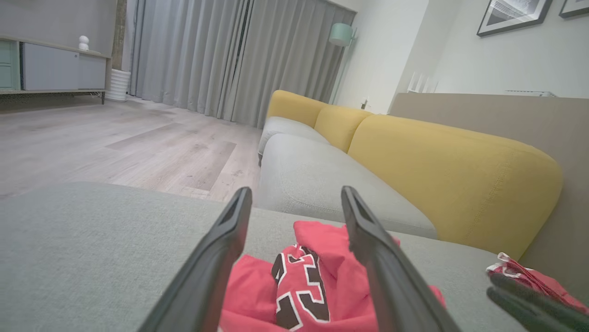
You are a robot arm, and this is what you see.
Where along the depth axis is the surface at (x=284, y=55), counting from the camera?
Around 132.4 inches
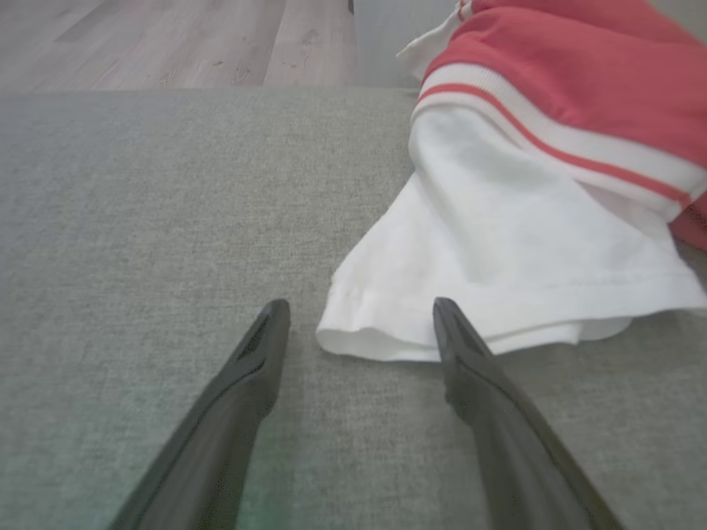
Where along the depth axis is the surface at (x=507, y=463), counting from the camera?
Around 2.4 inches
